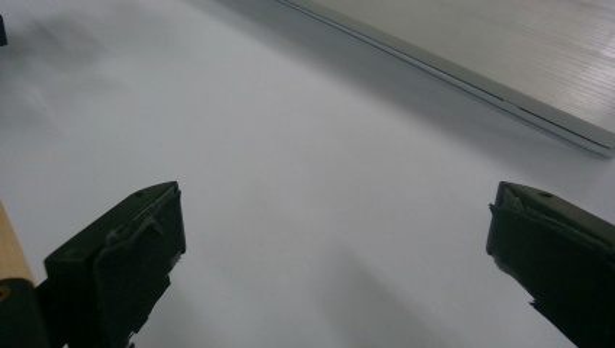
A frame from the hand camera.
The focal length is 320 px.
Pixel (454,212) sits 6.4 inches from the camera.
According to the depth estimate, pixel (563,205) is 2.9 inches from the camera.
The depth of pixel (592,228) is 2.6 inches.
